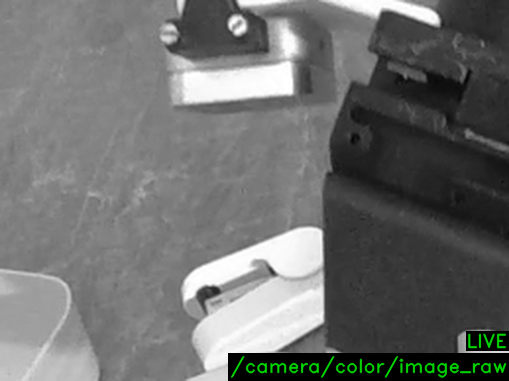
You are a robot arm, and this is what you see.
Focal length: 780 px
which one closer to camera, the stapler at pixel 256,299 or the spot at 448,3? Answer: The spot at 448,3.
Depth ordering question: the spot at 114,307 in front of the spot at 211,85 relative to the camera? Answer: No.
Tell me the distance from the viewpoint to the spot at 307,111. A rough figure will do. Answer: Approx. 0.44 m.
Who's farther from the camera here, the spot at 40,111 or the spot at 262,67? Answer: The spot at 40,111.
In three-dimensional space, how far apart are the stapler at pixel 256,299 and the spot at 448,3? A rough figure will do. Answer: Approx. 0.16 m.
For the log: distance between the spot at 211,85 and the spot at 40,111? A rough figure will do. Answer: Approx. 0.35 m.
